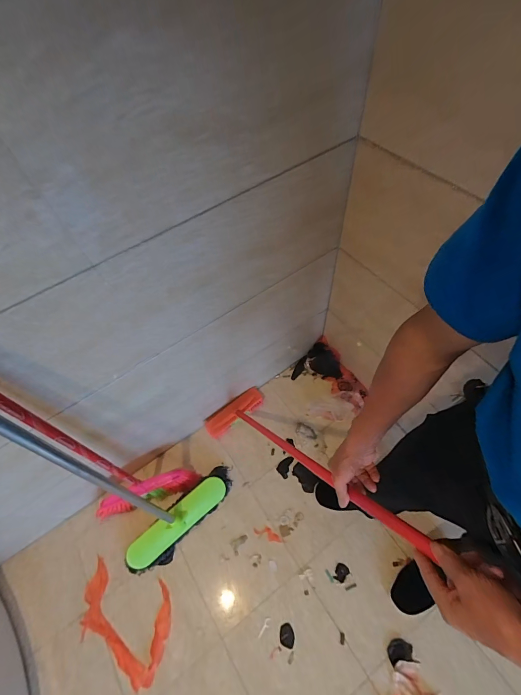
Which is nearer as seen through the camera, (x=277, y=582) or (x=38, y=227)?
(x=38, y=227)

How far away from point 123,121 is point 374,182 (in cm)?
48.7

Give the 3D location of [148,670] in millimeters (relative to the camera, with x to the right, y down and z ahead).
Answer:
(-314, 905, 868)

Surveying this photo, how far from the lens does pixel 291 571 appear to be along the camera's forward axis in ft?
3.191

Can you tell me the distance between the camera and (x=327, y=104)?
1.900 ft

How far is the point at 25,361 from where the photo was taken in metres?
0.546

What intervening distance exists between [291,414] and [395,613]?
66.4cm

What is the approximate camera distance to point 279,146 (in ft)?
1.929

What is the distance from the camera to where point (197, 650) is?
2.930 ft

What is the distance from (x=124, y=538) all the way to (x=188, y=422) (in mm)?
417

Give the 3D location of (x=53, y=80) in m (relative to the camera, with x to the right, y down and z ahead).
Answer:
(-0.201, -0.260, 0.301)

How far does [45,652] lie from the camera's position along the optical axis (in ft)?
2.851

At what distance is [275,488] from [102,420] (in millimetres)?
631

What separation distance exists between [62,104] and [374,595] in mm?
1284

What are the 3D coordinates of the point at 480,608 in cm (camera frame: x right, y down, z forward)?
(21.2, 25.2, 29.9)

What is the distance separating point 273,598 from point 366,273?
100.2 centimetres

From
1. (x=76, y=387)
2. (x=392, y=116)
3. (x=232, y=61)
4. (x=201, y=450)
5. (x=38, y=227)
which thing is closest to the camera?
(x=232, y=61)

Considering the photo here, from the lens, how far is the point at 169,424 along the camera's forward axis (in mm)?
1058

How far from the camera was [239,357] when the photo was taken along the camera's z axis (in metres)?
1.046

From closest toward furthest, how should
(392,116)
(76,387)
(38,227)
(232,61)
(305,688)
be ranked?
(232,61), (38,227), (392,116), (76,387), (305,688)

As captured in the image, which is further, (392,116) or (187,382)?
(187,382)

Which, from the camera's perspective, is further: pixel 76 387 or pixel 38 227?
pixel 76 387

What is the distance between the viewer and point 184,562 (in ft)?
3.231
